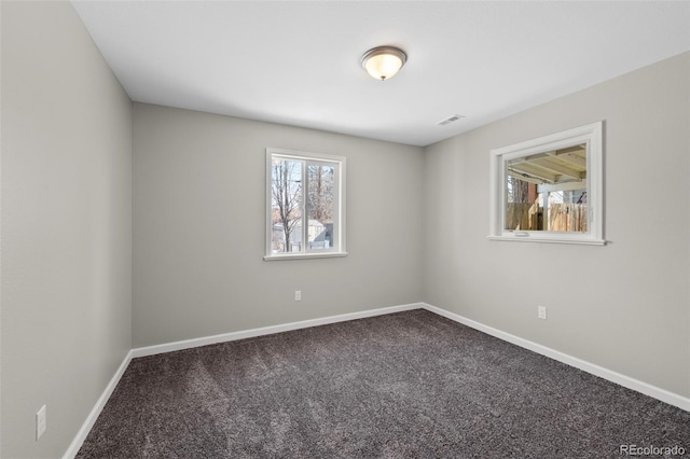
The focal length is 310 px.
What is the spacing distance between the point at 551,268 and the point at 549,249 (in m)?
0.19

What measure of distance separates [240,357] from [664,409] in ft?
10.7

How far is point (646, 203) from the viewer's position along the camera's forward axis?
2.31 metres

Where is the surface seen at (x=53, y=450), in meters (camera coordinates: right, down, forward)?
(-1.38, 1.05, 1.47)

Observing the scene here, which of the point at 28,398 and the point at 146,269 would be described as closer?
the point at 28,398

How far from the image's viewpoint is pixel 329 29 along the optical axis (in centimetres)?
190

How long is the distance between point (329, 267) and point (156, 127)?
93.7 inches

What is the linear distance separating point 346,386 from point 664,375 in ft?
7.51

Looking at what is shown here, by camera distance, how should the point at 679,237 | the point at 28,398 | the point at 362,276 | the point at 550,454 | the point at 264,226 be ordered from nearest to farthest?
the point at 28,398 → the point at 550,454 → the point at 679,237 → the point at 264,226 → the point at 362,276

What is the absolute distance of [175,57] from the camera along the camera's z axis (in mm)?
2207

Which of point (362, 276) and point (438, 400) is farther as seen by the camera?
point (362, 276)

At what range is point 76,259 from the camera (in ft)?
5.64

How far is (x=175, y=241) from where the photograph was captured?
309 centimetres

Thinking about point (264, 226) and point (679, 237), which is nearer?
point (679, 237)

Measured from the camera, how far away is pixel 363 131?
393 cm

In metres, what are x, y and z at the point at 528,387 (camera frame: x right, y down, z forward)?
(1.42, 1.22, 2.39)

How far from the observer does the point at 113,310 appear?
7.83ft

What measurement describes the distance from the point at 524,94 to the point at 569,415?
257 centimetres

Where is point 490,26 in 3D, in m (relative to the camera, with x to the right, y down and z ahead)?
(0.87, -1.22, 1.86)

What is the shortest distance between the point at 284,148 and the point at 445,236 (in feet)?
7.91

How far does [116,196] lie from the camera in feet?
8.18

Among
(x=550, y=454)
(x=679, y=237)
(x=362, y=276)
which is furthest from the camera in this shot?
(x=362, y=276)

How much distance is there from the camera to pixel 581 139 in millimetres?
2752
